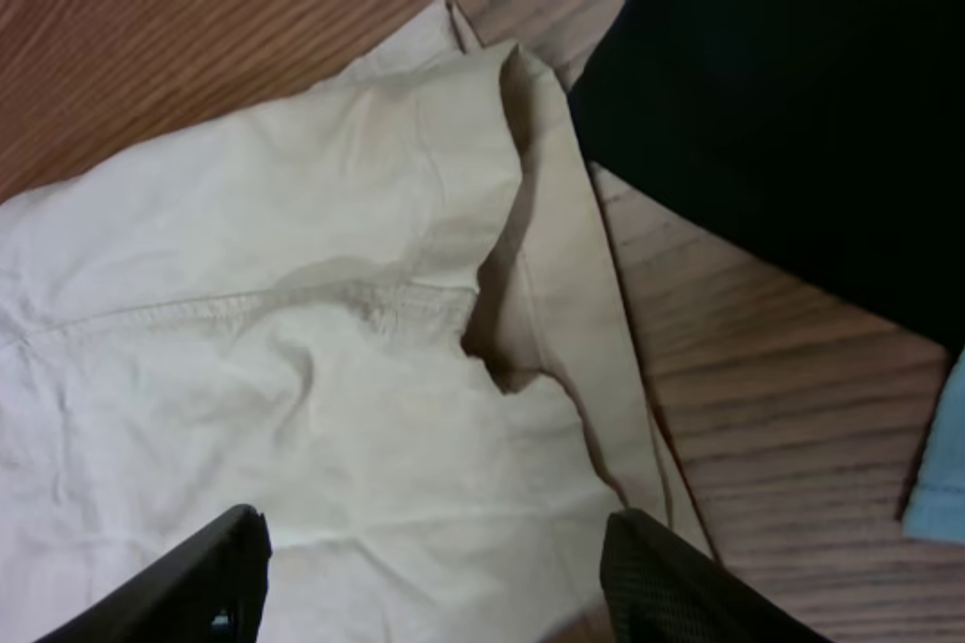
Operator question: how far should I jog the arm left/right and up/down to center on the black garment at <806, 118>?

right by 9.2 cm, then up by 5.8 cm

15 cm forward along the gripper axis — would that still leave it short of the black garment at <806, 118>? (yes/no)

no

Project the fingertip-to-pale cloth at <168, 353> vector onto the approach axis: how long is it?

14.0 cm

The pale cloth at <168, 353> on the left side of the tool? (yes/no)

yes

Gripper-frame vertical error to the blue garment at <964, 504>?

down by 3.4 cm

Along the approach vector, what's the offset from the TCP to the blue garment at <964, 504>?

4.7 cm

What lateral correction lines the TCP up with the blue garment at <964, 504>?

right by 13.7 cm

